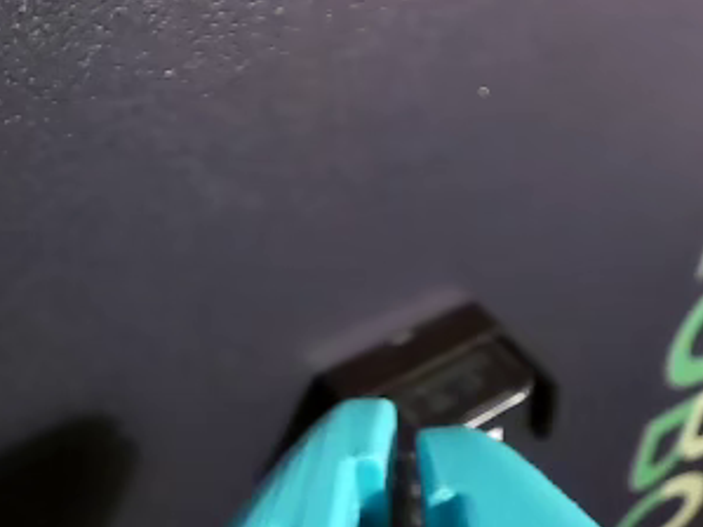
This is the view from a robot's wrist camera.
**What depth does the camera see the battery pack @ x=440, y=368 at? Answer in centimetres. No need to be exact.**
14 cm

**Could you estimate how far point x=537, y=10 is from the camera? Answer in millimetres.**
123 mm

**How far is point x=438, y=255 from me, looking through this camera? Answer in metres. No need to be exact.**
0.14 m

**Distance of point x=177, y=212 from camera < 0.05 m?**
No

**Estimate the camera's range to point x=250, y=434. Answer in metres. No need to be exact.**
0.14 m

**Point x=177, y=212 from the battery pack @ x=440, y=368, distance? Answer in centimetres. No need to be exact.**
6 cm

